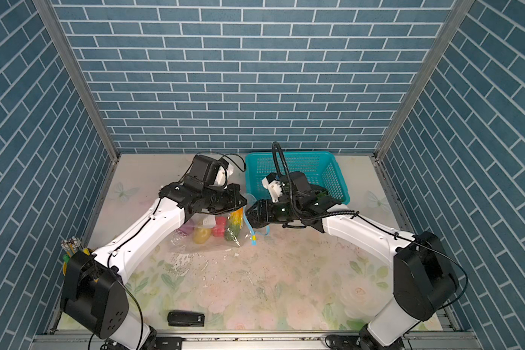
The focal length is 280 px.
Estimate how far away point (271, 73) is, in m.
0.976
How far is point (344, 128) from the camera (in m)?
1.168
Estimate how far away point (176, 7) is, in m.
0.813
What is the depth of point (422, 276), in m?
0.460
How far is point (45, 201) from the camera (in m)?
0.821
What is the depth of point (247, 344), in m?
0.781
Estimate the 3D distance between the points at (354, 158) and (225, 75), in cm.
67.2
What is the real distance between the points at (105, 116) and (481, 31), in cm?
125.2
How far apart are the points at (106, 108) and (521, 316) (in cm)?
139.2
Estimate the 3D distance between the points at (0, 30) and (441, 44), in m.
1.240
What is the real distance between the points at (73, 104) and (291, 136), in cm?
84.2
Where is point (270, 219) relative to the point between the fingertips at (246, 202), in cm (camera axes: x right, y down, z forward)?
6.8, 4.5, -3.1
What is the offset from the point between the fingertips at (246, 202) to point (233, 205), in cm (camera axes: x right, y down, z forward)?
-3.5, 0.1, -10.5
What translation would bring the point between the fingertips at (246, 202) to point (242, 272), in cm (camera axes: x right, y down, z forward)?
-1.0, 23.5, 8.9
